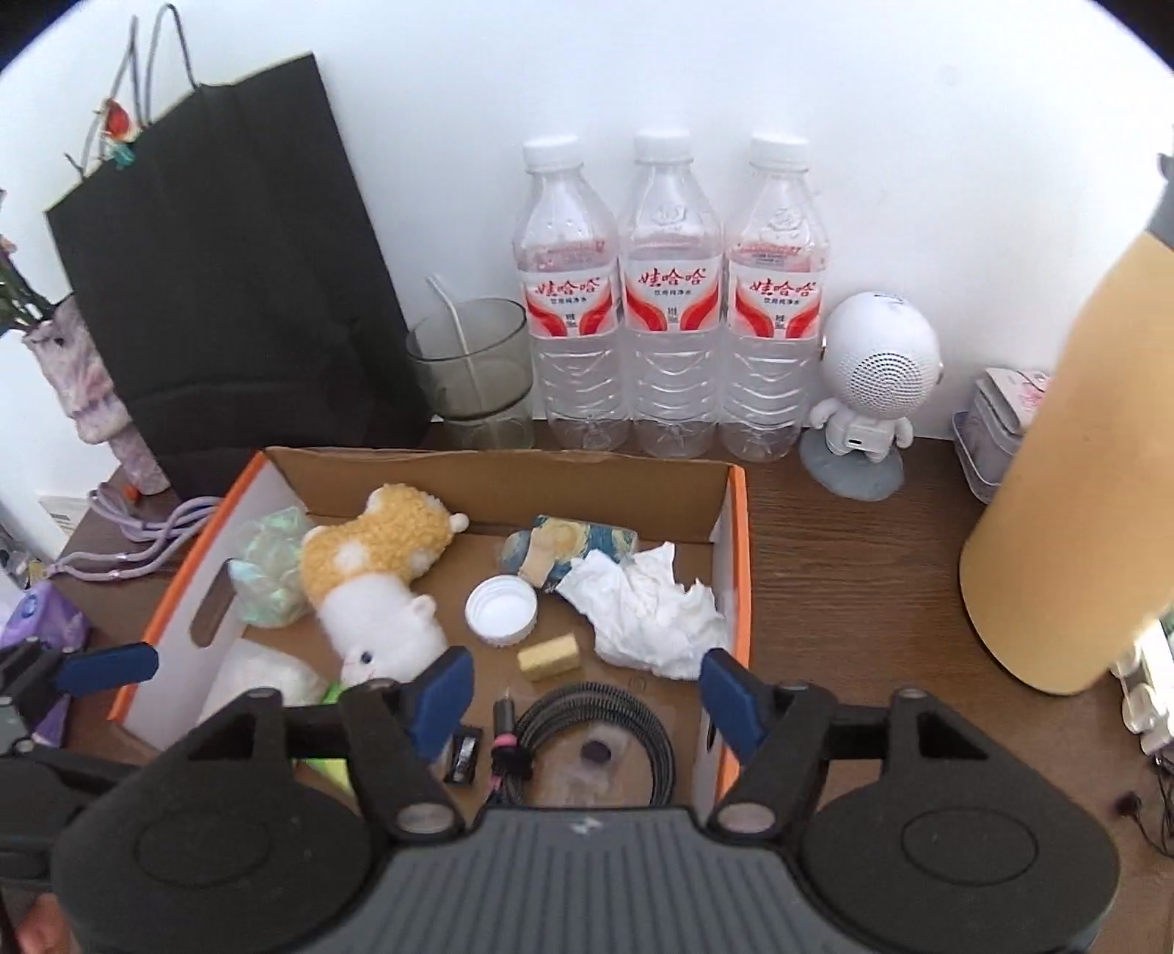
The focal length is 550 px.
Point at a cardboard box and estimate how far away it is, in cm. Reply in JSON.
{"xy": [690, 505], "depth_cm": 31.0}
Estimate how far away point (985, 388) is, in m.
0.318
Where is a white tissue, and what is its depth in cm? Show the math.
Location: (654, 624)
Edges: (616, 564), (691, 679)
Span in pixels = sqrt((691 - 616)**2 + (679 - 564)**2) = 137 px
Actual span ~ 7.0 cm
Distance from the camera = focal length * actual span / span in pixels = 550 * 7.0 / 137 = 28.1 cm
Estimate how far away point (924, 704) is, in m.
0.078
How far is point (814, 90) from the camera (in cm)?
21.4
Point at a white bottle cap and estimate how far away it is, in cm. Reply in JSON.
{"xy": [548, 153], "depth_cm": 24.6}
